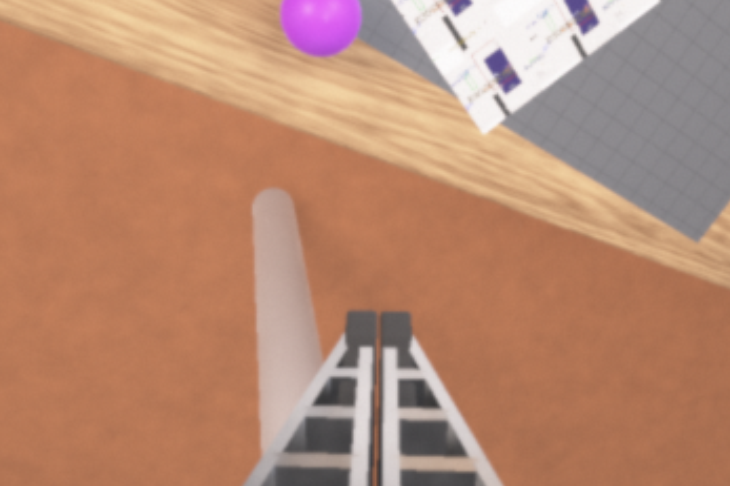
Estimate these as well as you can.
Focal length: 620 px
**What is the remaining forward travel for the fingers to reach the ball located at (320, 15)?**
19.4 cm in the pointing direction.

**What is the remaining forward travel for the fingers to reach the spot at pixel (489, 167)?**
25.7 cm in the pointing direction.

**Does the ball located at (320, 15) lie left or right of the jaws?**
Going by the photo, left.

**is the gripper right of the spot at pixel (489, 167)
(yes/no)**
no

